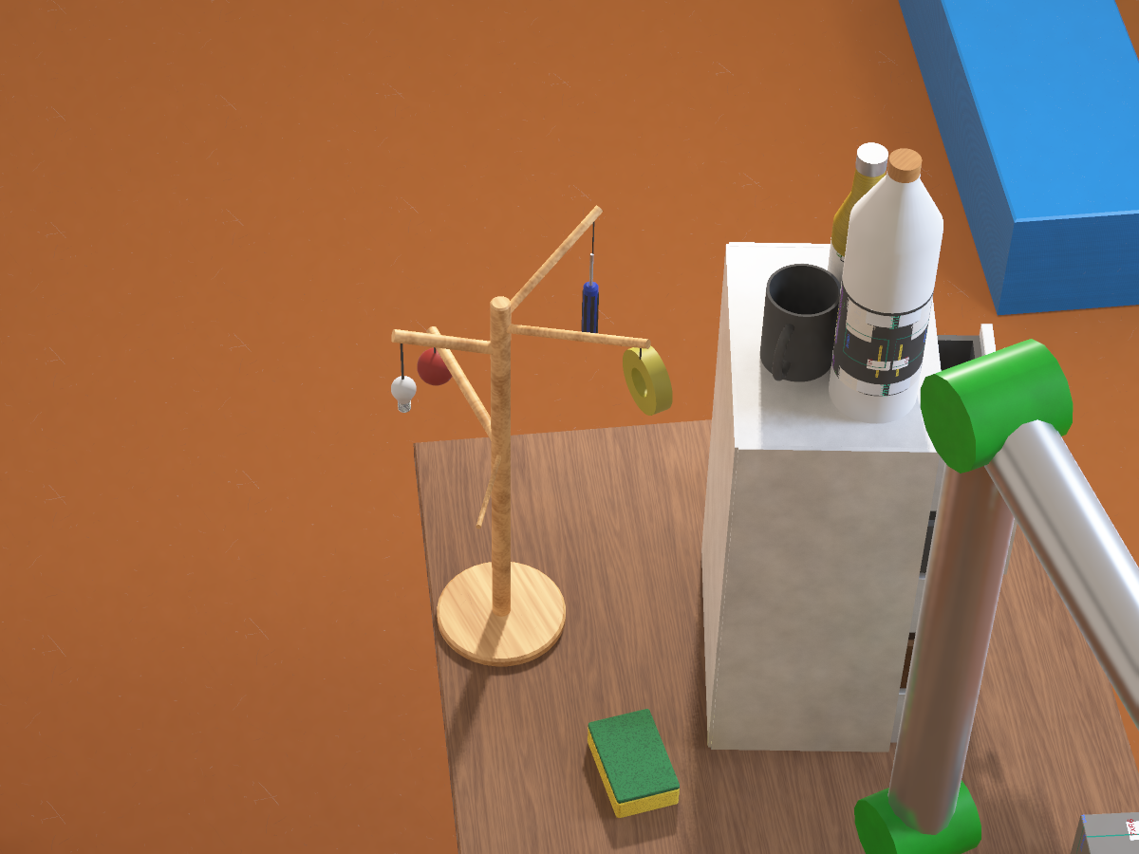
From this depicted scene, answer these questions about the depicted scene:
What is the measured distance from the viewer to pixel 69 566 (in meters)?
4.246

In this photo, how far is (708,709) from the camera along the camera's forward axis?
3097 mm

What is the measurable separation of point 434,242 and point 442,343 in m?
1.893

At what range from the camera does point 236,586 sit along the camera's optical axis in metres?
4.225

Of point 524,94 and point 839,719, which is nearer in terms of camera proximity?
point 839,719

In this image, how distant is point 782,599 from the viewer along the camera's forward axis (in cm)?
289.9

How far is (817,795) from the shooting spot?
120.34 inches

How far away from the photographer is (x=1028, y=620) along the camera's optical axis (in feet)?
10.587

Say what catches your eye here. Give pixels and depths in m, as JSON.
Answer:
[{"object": "bulb", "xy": [403, 393], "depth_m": 2.896}]

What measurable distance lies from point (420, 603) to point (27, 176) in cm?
118.0

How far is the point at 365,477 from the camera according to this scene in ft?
14.360

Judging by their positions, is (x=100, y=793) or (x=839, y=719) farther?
(x=100, y=793)

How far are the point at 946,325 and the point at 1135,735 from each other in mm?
857

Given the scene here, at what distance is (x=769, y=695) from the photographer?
3.021 m

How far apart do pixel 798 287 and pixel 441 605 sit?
0.660 m

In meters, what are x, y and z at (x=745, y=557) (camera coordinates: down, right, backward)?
(0.133, 0.180, -2.849)

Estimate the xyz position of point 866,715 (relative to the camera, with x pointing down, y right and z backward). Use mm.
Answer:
(316, 324, -3048)

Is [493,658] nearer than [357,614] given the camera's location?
Yes
